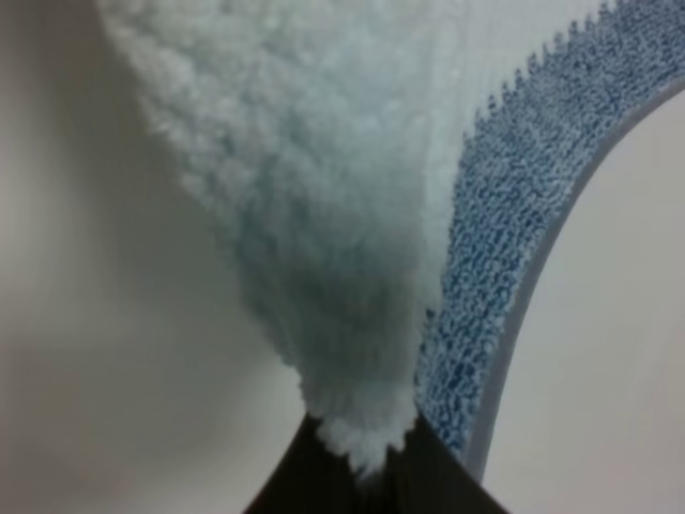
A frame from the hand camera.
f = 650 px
distance from camera to pixel (5, 266)? 175 mm
